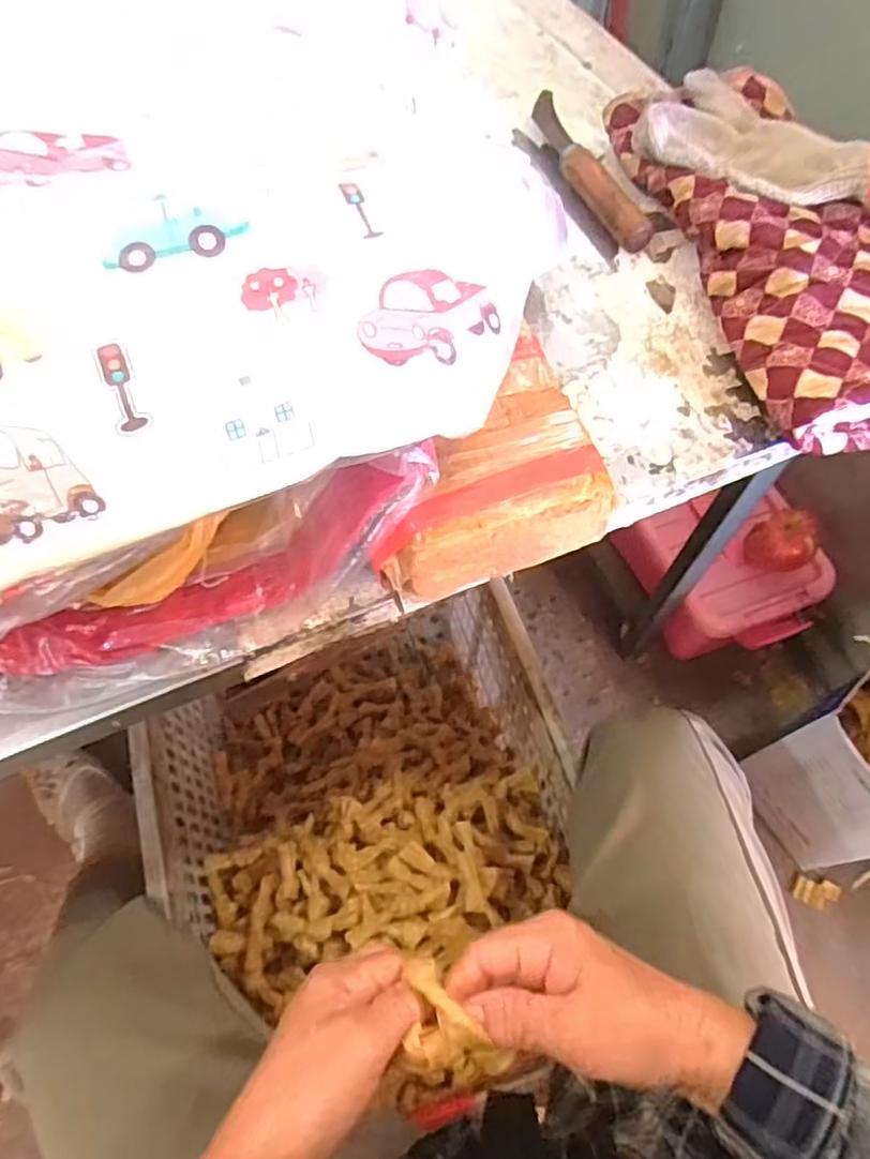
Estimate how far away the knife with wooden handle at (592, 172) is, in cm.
54.2
